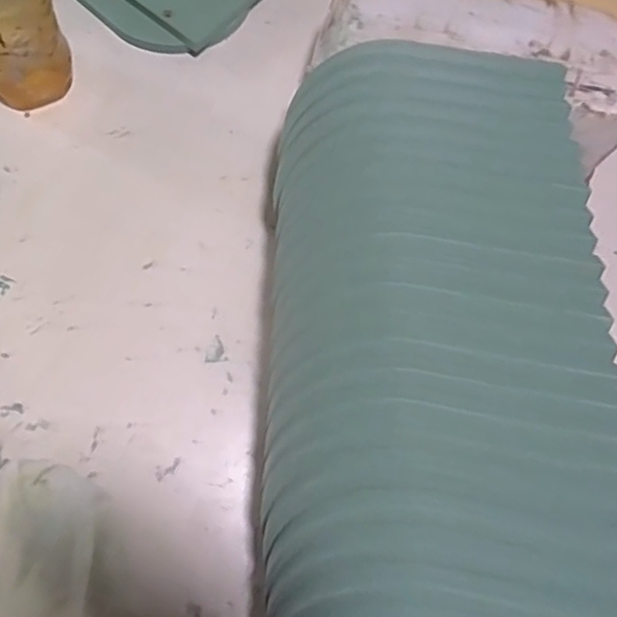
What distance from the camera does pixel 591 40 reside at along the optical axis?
450mm

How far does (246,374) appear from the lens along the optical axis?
0.451 meters

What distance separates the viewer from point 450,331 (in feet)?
1.160

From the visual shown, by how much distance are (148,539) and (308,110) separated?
296mm

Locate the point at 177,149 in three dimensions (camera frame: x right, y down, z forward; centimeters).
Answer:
(-10.9, -13.2, 50.2)

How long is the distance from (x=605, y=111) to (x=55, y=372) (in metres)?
0.420

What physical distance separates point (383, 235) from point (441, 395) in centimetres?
9.1

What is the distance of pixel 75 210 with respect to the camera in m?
0.472

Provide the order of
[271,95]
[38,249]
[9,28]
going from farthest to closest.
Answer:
[271,95] > [38,249] > [9,28]

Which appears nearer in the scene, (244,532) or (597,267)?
(597,267)

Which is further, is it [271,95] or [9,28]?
[271,95]

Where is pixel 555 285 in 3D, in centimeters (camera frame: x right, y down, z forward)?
(13.3, -1.4, 36.5)

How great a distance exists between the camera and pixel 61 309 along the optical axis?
45.0 centimetres

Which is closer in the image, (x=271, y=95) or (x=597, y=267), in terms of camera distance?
(x=597, y=267)

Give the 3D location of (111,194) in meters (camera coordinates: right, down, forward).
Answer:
(-0.157, -0.090, 0.480)

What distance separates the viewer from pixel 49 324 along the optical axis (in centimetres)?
44.5

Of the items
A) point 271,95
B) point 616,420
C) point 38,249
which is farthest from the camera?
point 271,95

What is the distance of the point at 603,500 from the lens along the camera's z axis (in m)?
0.336

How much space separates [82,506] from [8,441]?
7.6cm

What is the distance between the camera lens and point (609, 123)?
44.5 cm

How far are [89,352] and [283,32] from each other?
0.334 metres

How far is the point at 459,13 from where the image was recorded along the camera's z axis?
1.447ft

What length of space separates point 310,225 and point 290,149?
69 mm
